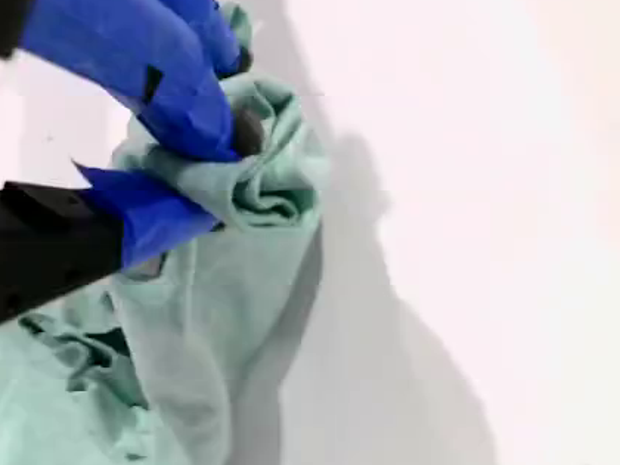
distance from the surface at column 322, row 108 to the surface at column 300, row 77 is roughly 1.6 centimeters
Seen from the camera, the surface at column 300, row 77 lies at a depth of 20.0 centimeters.
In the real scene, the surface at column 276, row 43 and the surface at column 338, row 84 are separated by 3.2 centimeters, point to point.
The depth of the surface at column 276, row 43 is 20.8 centimeters.
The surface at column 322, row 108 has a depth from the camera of 19.4 centimeters.
